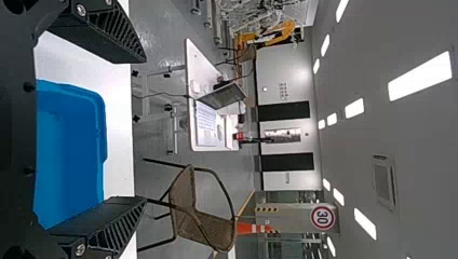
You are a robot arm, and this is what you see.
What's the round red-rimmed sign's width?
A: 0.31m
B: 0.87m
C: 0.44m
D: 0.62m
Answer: C
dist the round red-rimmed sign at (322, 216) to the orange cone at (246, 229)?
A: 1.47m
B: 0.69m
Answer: A
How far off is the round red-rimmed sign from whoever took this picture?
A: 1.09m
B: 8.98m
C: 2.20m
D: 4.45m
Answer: D
